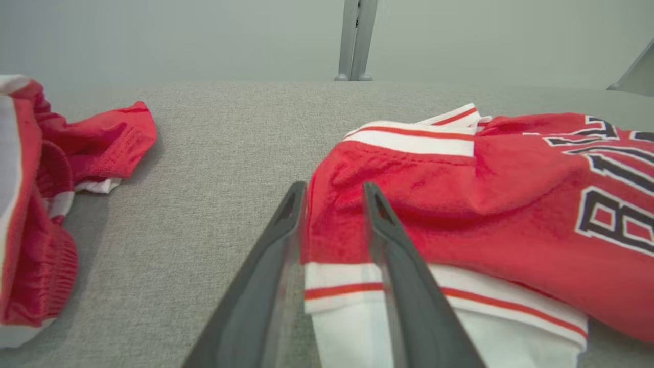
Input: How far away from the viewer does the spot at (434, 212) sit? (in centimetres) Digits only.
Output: 12.3
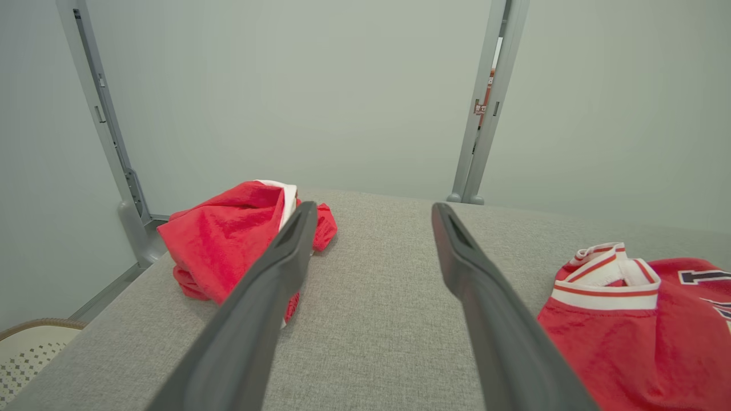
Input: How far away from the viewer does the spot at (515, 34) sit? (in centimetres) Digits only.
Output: 60.9
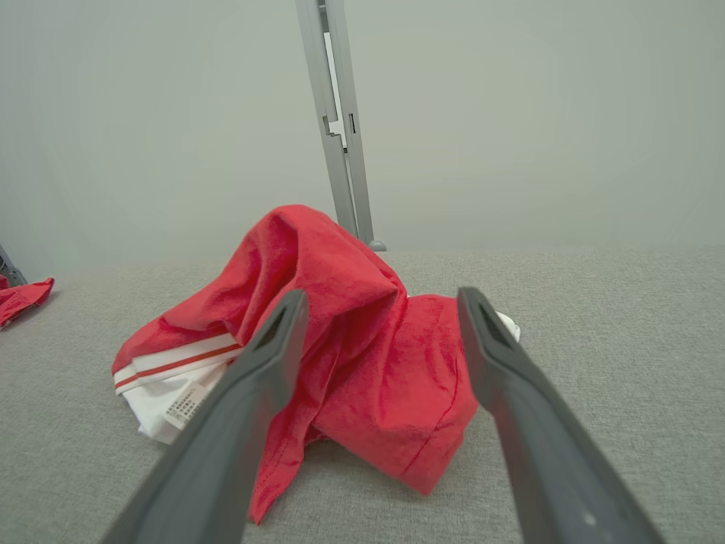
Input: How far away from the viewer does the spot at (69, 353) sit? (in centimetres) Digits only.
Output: 35.3
